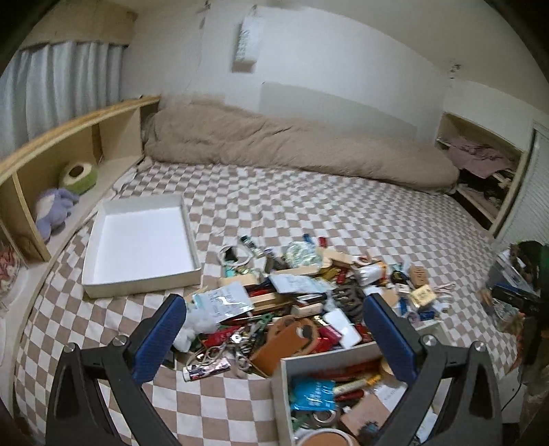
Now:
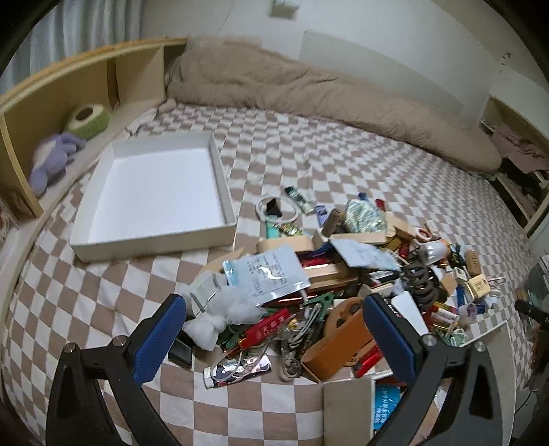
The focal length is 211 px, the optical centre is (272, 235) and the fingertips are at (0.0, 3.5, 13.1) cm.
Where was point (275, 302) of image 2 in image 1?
[229, 320]
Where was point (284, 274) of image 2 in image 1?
[235, 301]
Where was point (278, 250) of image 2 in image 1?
[230, 286]
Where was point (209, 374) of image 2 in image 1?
[186, 370]
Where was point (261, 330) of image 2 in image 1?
[220, 337]
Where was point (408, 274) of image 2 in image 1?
[339, 295]
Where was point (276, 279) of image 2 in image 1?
[228, 305]
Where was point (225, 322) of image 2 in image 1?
[194, 333]
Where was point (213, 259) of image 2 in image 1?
[187, 294]
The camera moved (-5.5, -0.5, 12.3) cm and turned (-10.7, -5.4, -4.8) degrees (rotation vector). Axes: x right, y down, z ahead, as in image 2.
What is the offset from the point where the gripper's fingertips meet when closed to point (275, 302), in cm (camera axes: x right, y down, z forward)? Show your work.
Match in image 1: (229, 320)
Lens distortion: too large to triangulate
Estimated depth ~ 25.9 cm
Right of the camera ~ 0.3 cm
Down from the camera ~ 8.5 cm
From the fingertips = (right, down, depth) - fingertips = (0.3, 8.5, 25.9) - (0.0, 3.5, 13.1) = (0.3, 5.0, 12.8) cm
If I closed now, would that point be between the fingertips? no
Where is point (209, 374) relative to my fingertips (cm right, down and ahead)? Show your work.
Match in image 1: (186, 370)
Lens distortion: too large to triangulate
Estimated depth ~ 19.3 cm
Right of the camera ~ -7.1 cm
Down from the camera ~ 15.7 cm
From the fingertips = (right, down, depth) - fingertips = (-7.1, 15.7, 19.3) - (0.0, 3.5, 13.1) = (-7.1, 12.2, 6.2) cm
If I closed now, would that point be between the fingertips? no
